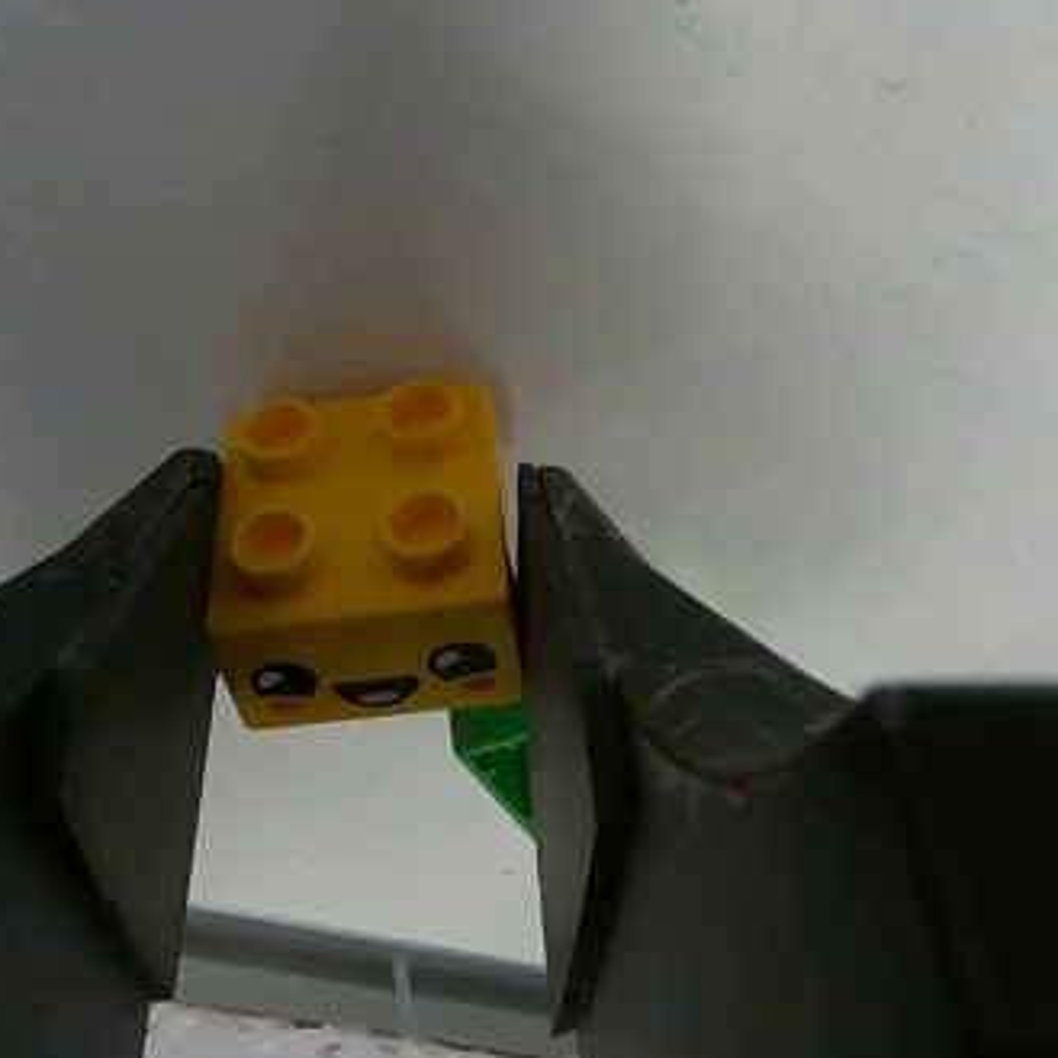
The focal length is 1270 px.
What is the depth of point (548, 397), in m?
0.158
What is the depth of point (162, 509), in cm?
12.3
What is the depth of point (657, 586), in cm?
10.1
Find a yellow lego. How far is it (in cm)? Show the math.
Location: (361, 551)
Edge pixels: (339, 401), (370, 715)
Apparent size = √((370 - 339)² + (715 - 401)²) = 316 px
Physical size ≈ 3.6 cm
Distance = focal length · physical size / apparent size = 1270 · 3.6 / 316 = 14.5 cm
